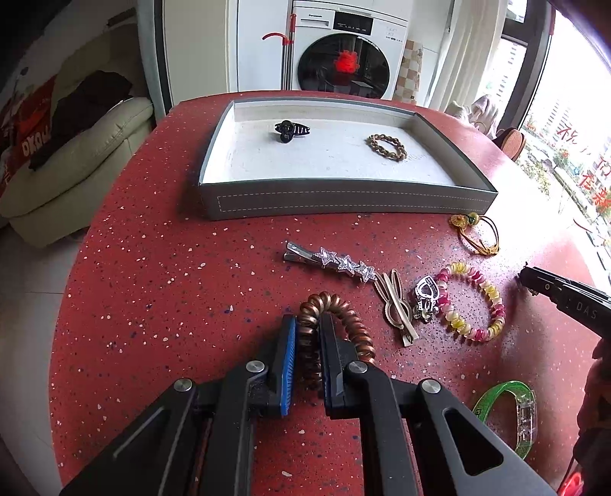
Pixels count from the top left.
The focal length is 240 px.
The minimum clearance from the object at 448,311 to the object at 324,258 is 4.7 cm.
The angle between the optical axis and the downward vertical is 37 deg.
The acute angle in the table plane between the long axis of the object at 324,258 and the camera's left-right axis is 15 deg.
